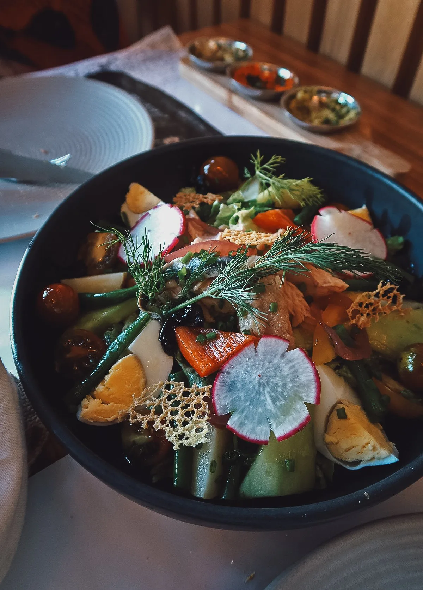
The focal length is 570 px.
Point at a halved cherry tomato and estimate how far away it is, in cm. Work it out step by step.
Location: (78, 353)
Opposite edges: (61, 373), (94, 334)
Size in pixels = sqrt((94 - 61)**2 + (373 - 334)**2) = 51 px
Actual size ~ 2.6 cm
Distance from the camera = focal length * actual size / size in pixels = 570 * 2.6 / 51 = 29.1 cm
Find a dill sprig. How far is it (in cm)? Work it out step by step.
Location: (287, 262)
Opposite edges: (172, 310), (396, 267)
Size in pixels = sqrt((396 - 172)**2 + (310 - 267)**2) = 228 px
Actual size ~ 11.2 cm
Distance from the camera = focal length * actual size / size in pixels = 570 * 11.2 / 228 = 28.0 cm
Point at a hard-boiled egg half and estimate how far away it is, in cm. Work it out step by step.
Location: (348, 427)
Opposite edges: (317, 367), (372, 465)
Size in pixels = sqrt((372 - 317)**2 + (465 - 367)**2) = 112 px
Actual size ~ 5.2 cm
Distance from the camera = focal length * actual size / size in pixels = 570 * 5.2 / 112 = 26.5 cm
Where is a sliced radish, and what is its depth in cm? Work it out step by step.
Location: (266, 390)
Opposite edges: (227, 423), (308, 359)
Size in pixels = sqrt((308 - 227)**2 + (423 - 359)**2) = 103 px
Actual size ~ 4.7 cm
Distance from the camera = focal length * actual size / size in pixels = 570 * 4.7 / 103 = 26.0 cm
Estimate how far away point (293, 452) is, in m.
0.26
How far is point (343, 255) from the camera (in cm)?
28.7
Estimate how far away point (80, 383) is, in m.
0.28
